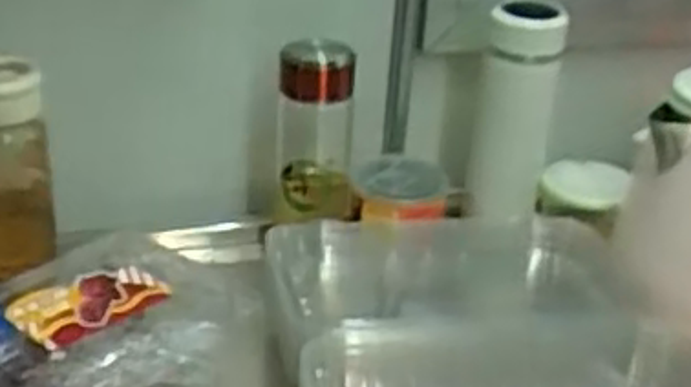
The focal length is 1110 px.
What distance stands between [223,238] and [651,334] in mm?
411

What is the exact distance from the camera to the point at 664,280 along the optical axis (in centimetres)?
90.5

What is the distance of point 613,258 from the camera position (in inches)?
36.42

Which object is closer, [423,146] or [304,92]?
[304,92]

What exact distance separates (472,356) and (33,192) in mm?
420

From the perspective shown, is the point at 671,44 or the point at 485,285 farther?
the point at 671,44

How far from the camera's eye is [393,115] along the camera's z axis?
42.61 inches

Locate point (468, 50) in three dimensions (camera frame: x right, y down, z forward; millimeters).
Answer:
(111, -129, 1035)

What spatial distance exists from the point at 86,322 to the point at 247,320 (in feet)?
0.40

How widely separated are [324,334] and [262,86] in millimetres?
358

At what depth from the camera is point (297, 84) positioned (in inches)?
36.96

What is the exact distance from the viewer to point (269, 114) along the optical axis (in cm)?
106.0

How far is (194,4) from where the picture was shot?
96.2cm

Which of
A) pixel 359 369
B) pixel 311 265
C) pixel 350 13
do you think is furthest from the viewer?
pixel 350 13

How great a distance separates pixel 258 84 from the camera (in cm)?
104.2

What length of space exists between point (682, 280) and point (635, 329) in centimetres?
12.4

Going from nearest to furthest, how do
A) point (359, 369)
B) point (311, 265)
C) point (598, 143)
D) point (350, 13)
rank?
point (359, 369) < point (311, 265) < point (350, 13) < point (598, 143)

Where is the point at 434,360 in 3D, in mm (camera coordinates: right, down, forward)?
(64, 121, 804)

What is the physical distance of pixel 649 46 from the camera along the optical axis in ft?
3.64

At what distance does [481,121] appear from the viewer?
1017mm

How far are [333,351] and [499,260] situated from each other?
23.8cm

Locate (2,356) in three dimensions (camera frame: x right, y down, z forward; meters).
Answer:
(-0.229, 0.109, 0.726)
